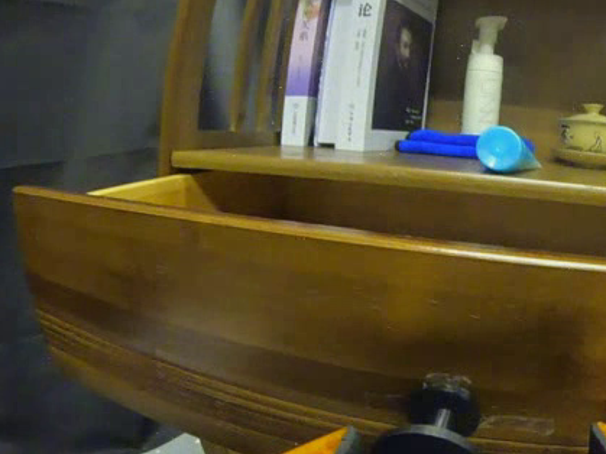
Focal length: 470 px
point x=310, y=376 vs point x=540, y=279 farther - Point x=310, y=376.
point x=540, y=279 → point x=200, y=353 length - 5.7 inches.
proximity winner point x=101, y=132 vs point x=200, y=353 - Point x=200, y=353.
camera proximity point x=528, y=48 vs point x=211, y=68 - Point x=528, y=48.
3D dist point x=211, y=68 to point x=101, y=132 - 12.5 inches.
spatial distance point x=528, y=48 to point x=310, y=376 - 24.0 inches.
